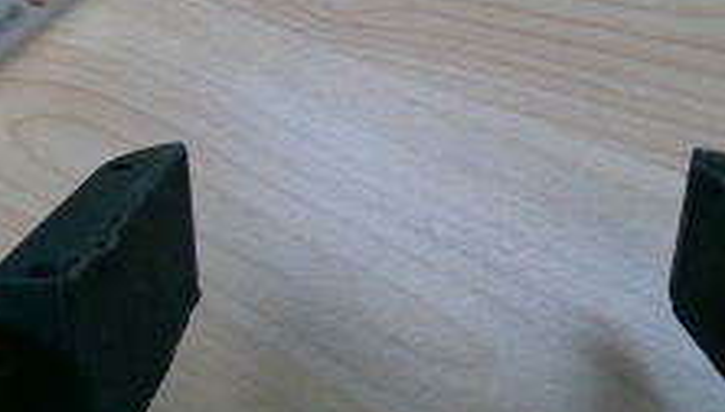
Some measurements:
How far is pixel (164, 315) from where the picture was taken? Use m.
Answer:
about 0.088 m
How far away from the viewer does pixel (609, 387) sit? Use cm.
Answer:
about 11.2 cm
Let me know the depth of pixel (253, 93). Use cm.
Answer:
about 14.6 cm
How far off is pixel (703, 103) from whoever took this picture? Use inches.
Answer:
about 5.4 in
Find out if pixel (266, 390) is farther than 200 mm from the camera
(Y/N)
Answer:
N
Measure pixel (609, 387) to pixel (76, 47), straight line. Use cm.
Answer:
about 12.7 cm
